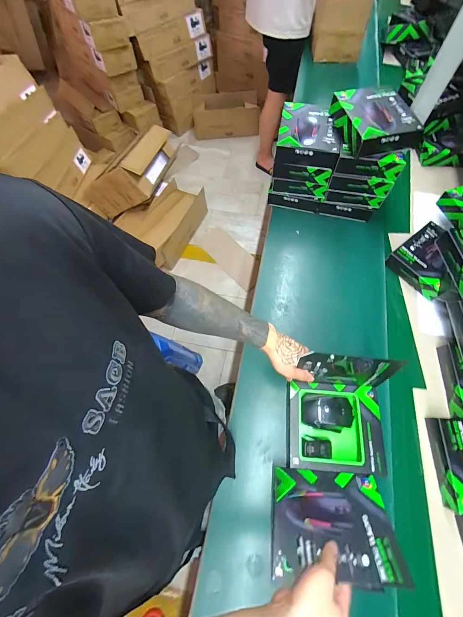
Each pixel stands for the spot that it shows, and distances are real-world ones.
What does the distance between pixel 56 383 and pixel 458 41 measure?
825mm

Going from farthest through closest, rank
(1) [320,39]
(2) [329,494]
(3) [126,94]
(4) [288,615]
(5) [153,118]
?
(5) [153,118] > (3) [126,94] > (1) [320,39] > (2) [329,494] > (4) [288,615]

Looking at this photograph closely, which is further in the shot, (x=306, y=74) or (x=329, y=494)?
(x=306, y=74)

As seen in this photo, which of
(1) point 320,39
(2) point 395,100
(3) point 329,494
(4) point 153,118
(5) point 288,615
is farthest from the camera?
(4) point 153,118

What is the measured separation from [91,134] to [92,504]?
6.526 feet

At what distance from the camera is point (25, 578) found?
0.198 metres

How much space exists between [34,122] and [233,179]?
43.45 inches

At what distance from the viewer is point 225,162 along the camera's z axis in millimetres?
1828

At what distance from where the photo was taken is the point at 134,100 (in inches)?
64.15

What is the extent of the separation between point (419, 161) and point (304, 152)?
0.502m

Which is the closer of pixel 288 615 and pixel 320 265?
pixel 288 615

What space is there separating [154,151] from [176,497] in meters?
1.596

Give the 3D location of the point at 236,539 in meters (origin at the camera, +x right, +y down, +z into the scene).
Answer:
(0.017, 0.475, 0.636)

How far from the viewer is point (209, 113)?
1.711 meters

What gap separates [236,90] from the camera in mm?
1750

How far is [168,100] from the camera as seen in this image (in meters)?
1.674

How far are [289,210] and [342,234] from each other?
0.176 meters

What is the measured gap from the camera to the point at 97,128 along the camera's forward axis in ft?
5.889

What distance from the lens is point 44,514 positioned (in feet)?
0.697

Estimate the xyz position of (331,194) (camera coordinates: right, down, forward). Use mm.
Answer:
(289, -332, 726)

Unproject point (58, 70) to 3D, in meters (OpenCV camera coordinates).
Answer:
(-1.196, -1.687, 1.826)

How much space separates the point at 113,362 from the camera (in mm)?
246

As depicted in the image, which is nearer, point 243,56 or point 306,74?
point 306,74
